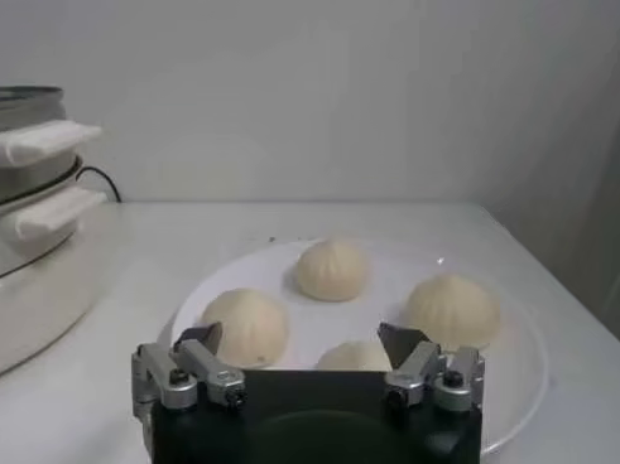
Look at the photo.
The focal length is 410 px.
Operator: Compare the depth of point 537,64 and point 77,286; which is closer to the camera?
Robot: Between point 537,64 and point 77,286, the one that comes first in depth is point 77,286.
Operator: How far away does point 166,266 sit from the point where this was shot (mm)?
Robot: The distance between the lens and point 166,266 is 525 mm.
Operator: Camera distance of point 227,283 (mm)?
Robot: The photo places point 227,283 at a depth of 444 mm.
